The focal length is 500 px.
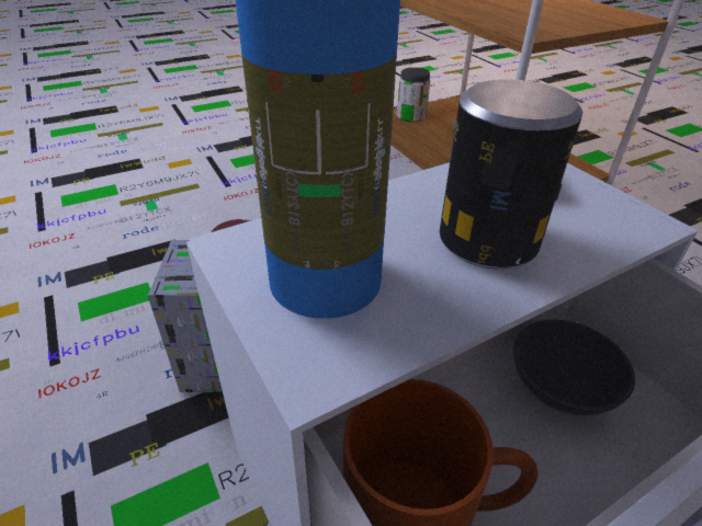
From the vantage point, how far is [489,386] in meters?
0.438

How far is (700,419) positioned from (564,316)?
0.141 meters

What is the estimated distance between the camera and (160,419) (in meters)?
0.577

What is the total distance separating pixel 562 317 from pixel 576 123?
26.9cm

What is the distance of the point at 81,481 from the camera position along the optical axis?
518 millimetres

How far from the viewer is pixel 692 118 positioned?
128.3 centimetres

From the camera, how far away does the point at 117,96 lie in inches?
53.05

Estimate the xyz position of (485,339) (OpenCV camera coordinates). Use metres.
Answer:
(0.082, 0.047, 0.304)

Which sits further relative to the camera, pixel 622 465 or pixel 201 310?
pixel 201 310

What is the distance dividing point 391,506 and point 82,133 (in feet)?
3.946

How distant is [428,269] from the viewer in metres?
0.349

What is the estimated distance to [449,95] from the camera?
1.387m

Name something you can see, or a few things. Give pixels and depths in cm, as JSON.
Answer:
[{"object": "bowl", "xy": [573, 367], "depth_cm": 45.0}, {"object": "mug", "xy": [426, 458], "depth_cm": 36.4}, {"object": "jar", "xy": [414, 94], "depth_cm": 115.8}, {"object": "can", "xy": [506, 170], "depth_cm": 29.8}]

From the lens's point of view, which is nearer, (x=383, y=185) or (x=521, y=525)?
(x=383, y=185)

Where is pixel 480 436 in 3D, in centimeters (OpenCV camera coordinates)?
(7.7, 10.3, 29.4)

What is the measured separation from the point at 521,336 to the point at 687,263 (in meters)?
0.554

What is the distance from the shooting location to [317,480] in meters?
0.285

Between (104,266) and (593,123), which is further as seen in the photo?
(593,123)
